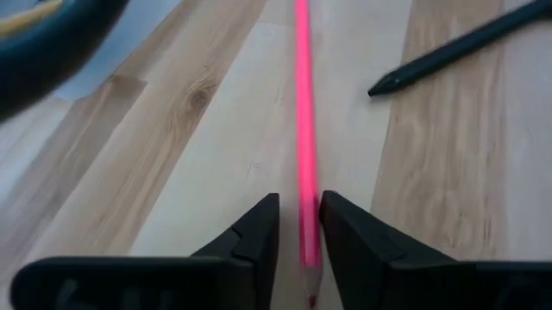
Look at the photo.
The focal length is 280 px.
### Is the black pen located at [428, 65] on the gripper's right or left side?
Confirmed: right.

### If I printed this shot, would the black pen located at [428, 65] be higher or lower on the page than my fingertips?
In the shot, the black pen located at [428, 65] appears higher than the fingertips.

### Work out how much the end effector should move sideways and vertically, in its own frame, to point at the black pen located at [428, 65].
Go 2.0 in right and 2.1 in up.

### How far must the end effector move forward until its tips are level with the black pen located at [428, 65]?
Approx. 0.9 in.

